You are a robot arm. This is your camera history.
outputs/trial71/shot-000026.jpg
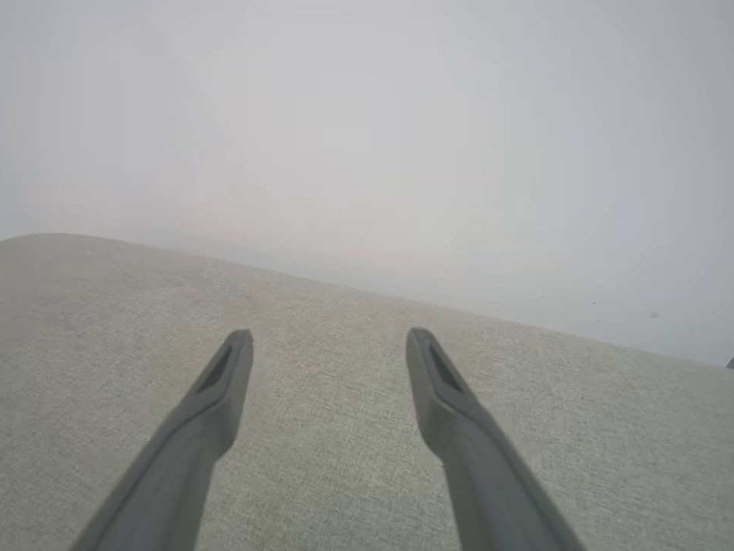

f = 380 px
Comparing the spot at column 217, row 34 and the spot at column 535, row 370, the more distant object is the spot at column 217, row 34.
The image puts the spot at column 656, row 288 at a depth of 0.471 meters.
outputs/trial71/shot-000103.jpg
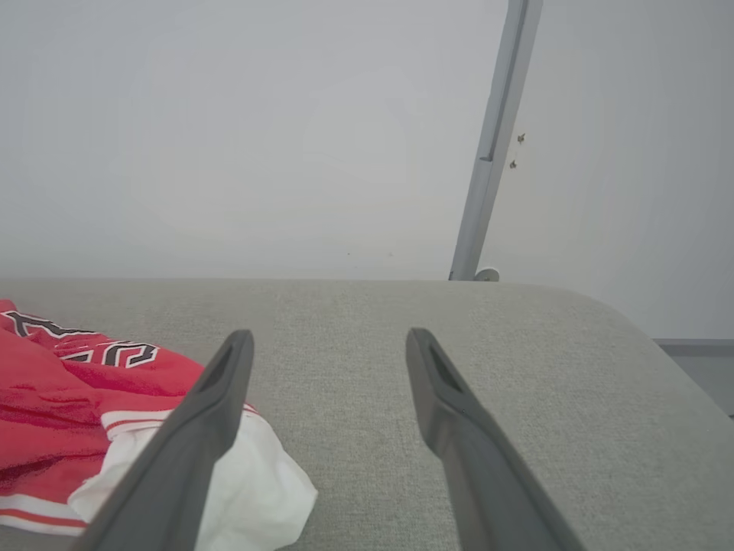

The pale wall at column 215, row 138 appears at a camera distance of 0.486 meters.
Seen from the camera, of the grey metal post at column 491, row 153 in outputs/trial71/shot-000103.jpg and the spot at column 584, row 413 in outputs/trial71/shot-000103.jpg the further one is the grey metal post at column 491, row 153 in outputs/trial71/shot-000103.jpg.
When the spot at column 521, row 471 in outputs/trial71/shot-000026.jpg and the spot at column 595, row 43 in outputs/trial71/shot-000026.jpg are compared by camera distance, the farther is the spot at column 595, row 43 in outputs/trial71/shot-000026.jpg.
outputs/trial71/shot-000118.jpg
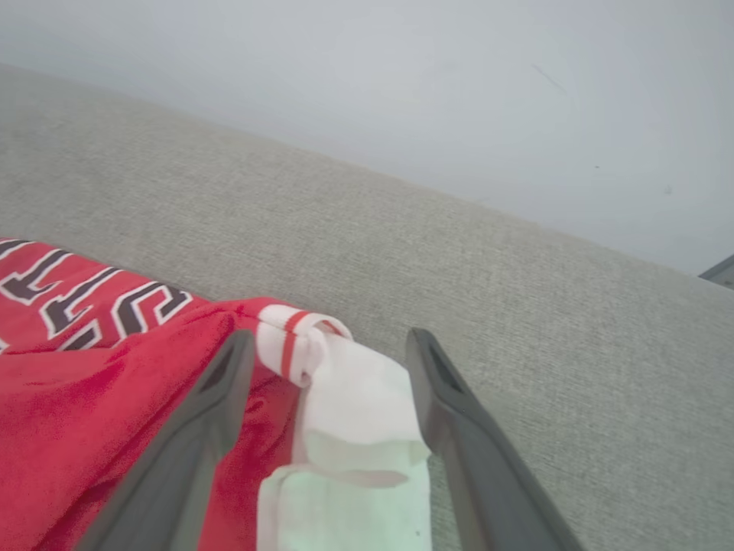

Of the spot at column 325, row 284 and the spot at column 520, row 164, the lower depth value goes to the spot at column 325, row 284.
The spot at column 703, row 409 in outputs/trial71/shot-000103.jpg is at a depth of 0.332 meters.
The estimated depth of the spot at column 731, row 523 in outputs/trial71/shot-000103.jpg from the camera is 0.241 meters.
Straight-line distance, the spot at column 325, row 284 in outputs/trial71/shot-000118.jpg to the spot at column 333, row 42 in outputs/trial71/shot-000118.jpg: 0.243 meters.
